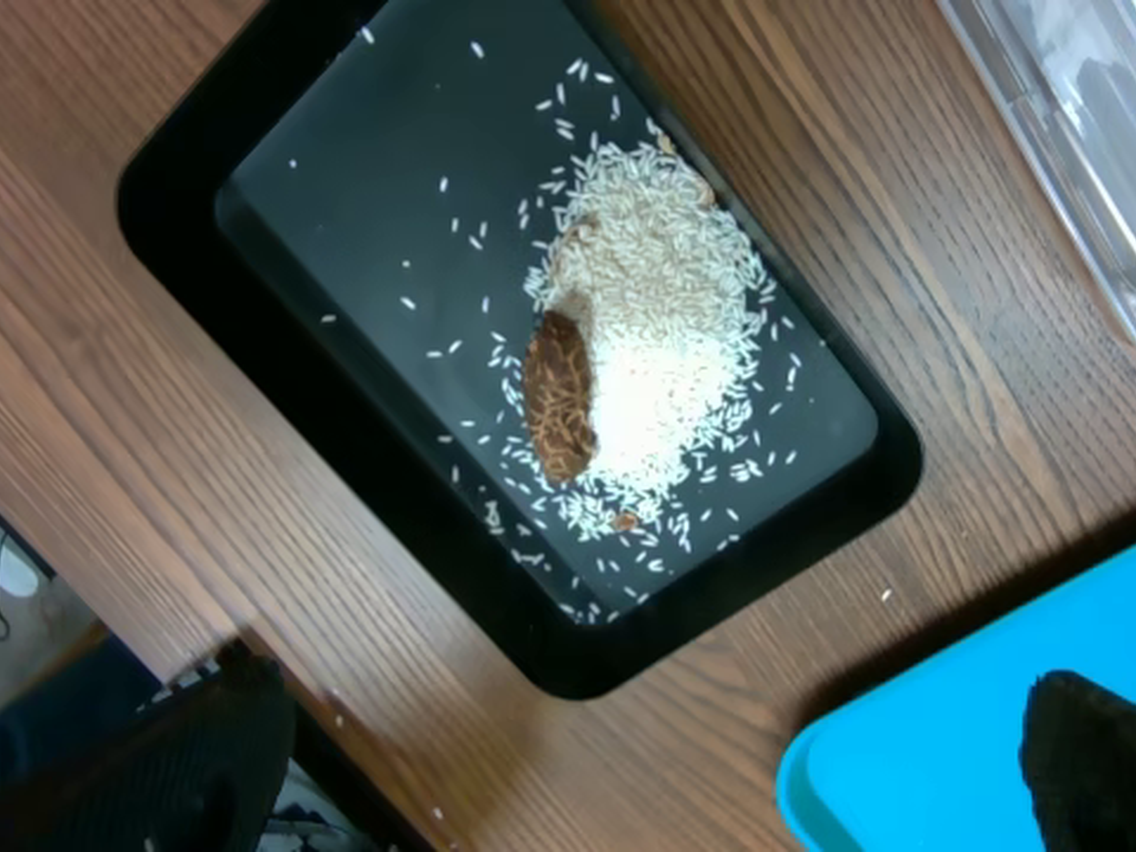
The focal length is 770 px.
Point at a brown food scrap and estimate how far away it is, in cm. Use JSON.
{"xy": [554, 386], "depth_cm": 29.3}
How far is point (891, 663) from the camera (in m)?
0.342
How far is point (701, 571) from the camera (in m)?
0.335
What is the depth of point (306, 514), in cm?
35.1
